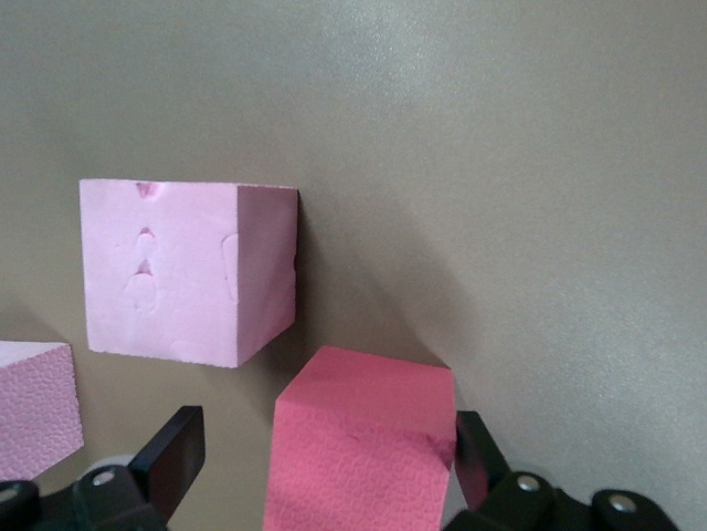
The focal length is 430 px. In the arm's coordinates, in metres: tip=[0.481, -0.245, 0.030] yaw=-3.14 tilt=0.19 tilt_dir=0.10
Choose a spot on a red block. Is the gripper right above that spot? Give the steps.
Red block: pixel (365, 454)
Spot straight below the gripper: (330, 432)
Error right in the picture ≈ 0.017 m
Error up in the picture ≈ 0.005 m, after correcting for the viewing angle (in raw pixels, the point is below the landing spot)
Picture right, in the arm's axes = (cos(yaw), sin(yaw)) = (cos(-3.14), sin(-3.14)) = (-1.000, -0.002)
Picture up, in the arm's axes = (-sin(yaw), cos(yaw)) = (0.002, -1.000)
Move = error right · picture right + error up · picture up = 0.017 · (-1.000, -0.002) + 0.005 · (0.002, -1.000) = (-0.017, -0.005) m
Goal = tip + move = (0.481, -0.245) + (-0.017, -0.005) = (0.464, -0.250) m
Distance to move = √((-0.017)² + (-0.005)²) = 0.018 m
Lined up (within 0.02 m)? 0.018 < 0.02, so yes
